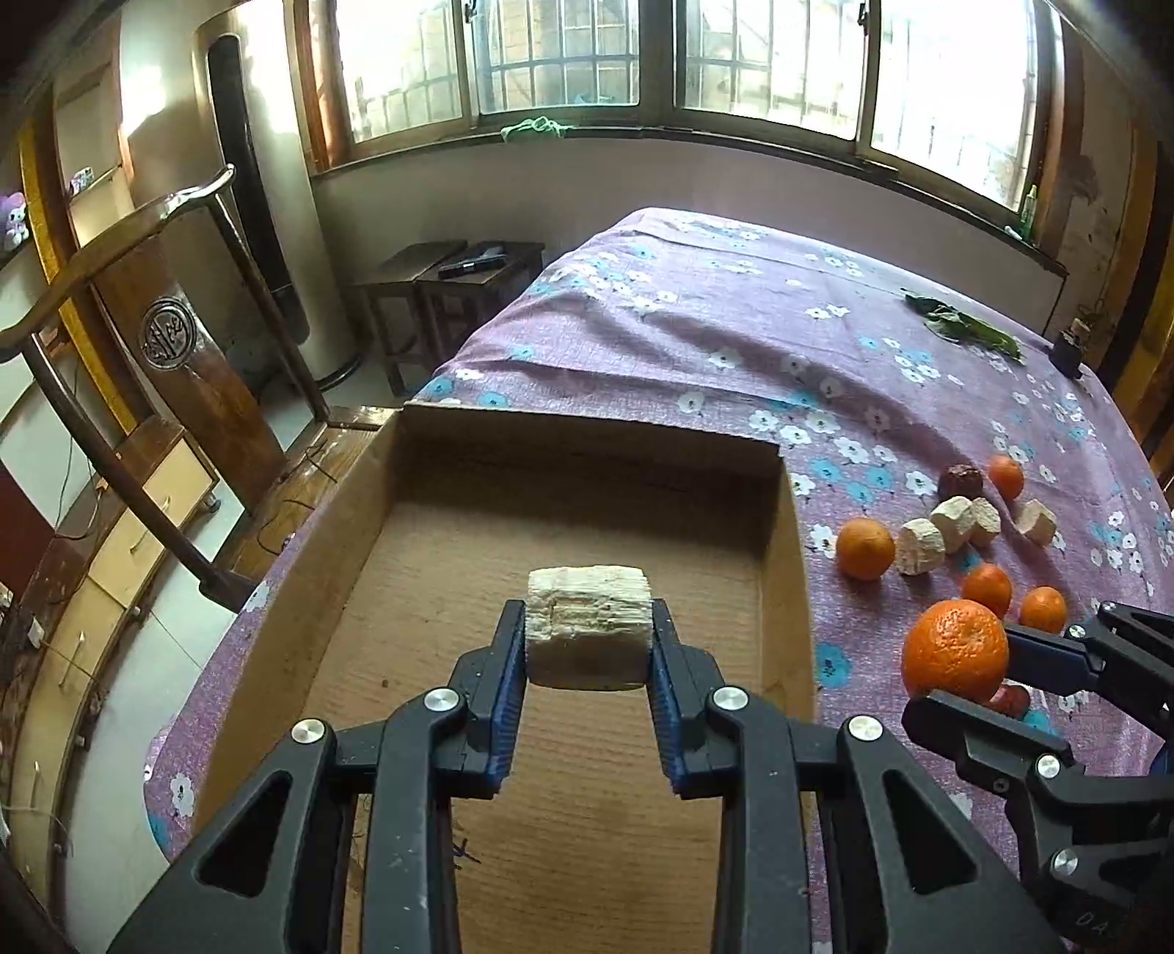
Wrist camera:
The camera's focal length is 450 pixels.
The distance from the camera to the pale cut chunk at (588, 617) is 10.0 centimetres.
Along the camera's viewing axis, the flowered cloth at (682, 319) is 35.4 centimetres out.
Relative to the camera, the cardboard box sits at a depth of 22.1 centimetres.
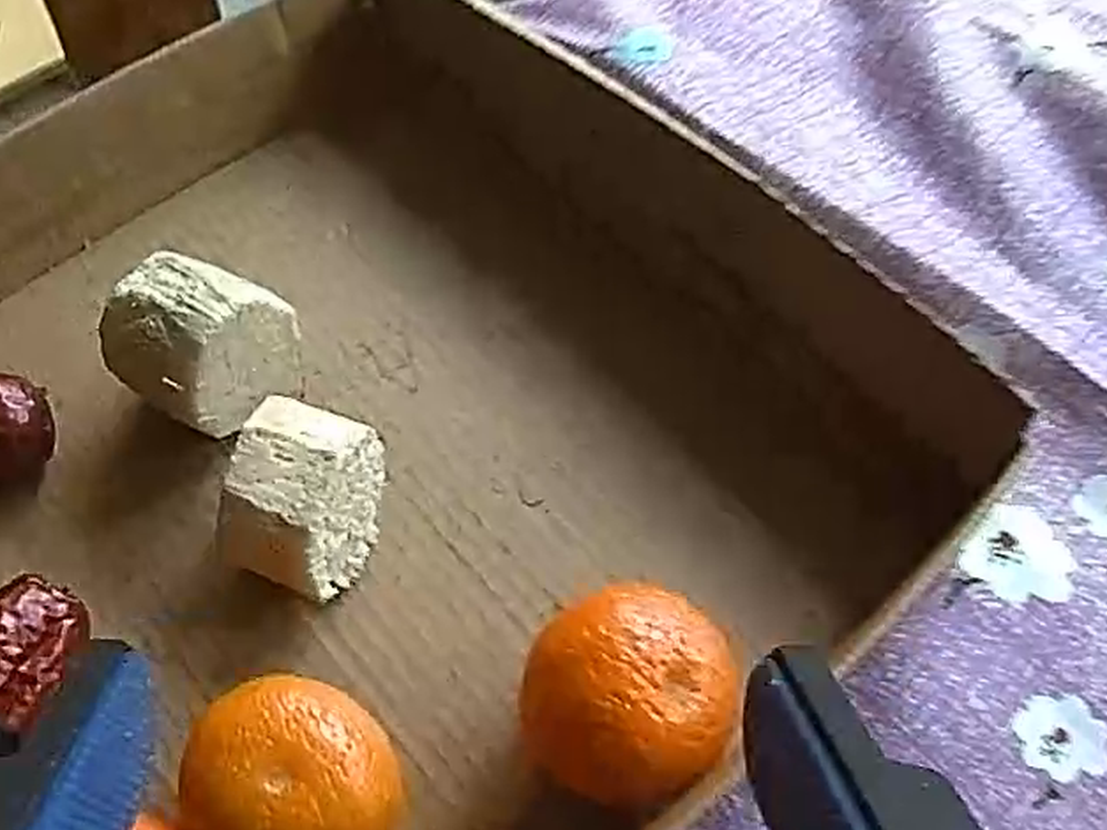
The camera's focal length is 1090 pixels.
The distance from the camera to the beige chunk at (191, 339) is 20.1 centimetres.
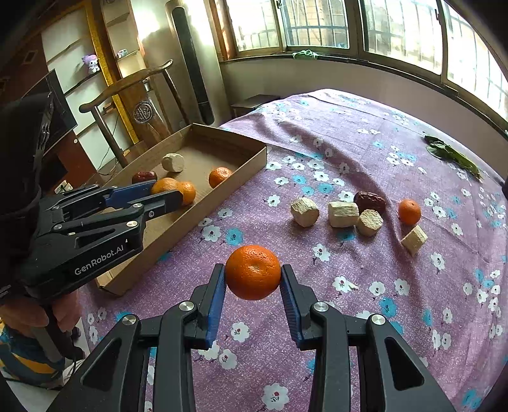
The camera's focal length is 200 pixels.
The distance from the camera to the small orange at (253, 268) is 10.5 centimetres.
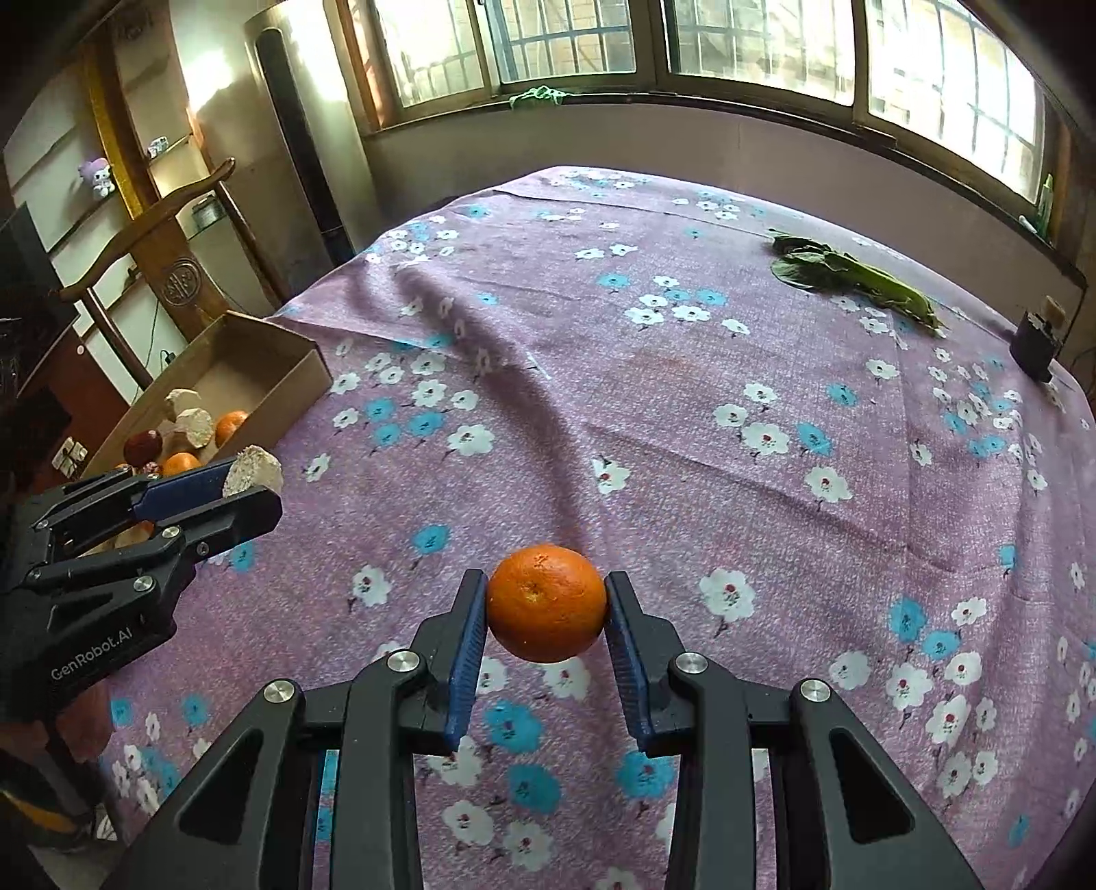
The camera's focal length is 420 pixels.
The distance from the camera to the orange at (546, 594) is 10.5 centimetres.
